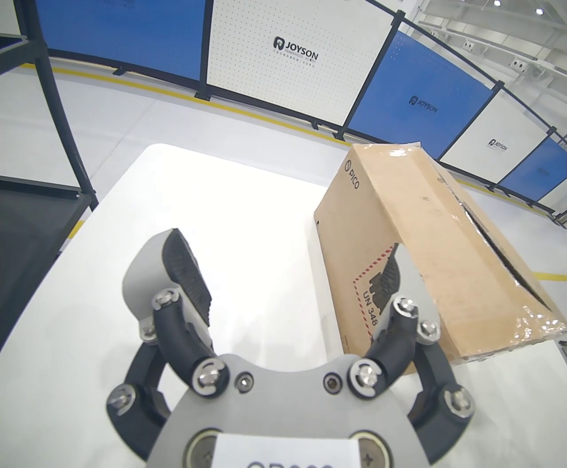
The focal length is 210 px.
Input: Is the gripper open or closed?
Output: Open
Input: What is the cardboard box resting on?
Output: A white table
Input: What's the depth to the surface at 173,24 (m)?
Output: ~1.48 m.
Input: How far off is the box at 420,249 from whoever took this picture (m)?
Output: ~0.21 m.
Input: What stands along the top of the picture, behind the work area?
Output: Blue and white partition panels
